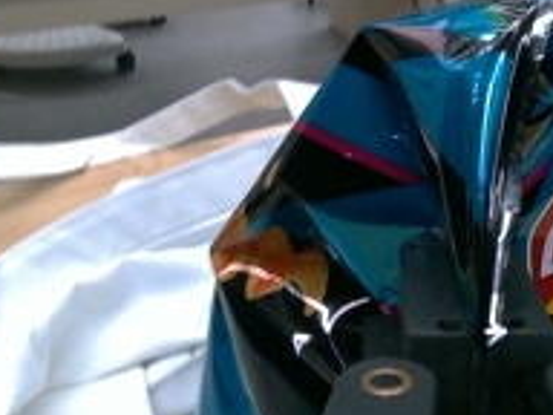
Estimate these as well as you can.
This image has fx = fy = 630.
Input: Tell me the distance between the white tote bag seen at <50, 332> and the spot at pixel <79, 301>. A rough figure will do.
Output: 0.02 m.
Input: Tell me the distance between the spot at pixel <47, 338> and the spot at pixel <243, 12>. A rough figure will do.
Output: 1.99 m.
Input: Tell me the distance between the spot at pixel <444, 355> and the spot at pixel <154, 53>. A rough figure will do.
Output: 1.88 m.
